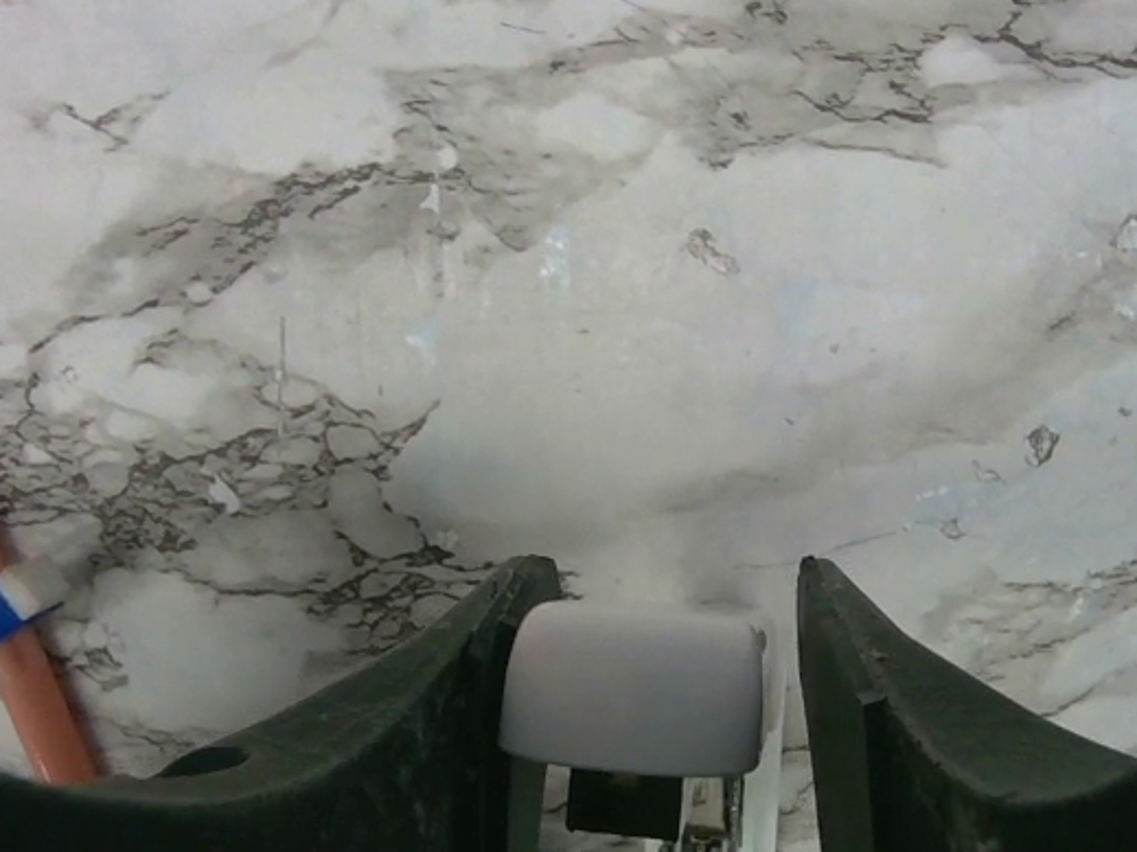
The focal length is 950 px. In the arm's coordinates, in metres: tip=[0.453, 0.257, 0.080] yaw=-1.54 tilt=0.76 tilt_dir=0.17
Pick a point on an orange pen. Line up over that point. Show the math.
Orange pen: at (29, 684)
Spot straight below the gripper: (675, 579)
Gap right in the image ~ -0.169 m
Gap up in the image ~ -0.044 m
Image right, in the arm's axes = (cos(yaw), sin(yaw)) = (cos(-1.54), sin(-1.54)) = (0.031, -1.000)
Image up, in the arm's axes = (-sin(yaw), cos(yaw)) = (1.000, 0.031)
Move = gap right * image right + gap up * image up = -0.169 * (0.031, -1.000) + (-0.044) * (1.000, 0.031) = (-0.049, 0.168) m
New position = tip + move = (0.453, 0.257) + (-0.049, 0.168) = (0.404, 0.425) m
Length of the move = sqrt((-0.049)**2 + 0.168**2) = 0.175 m
Lined up already (within 0.02 m)? 0.175 >= 0.02, so no
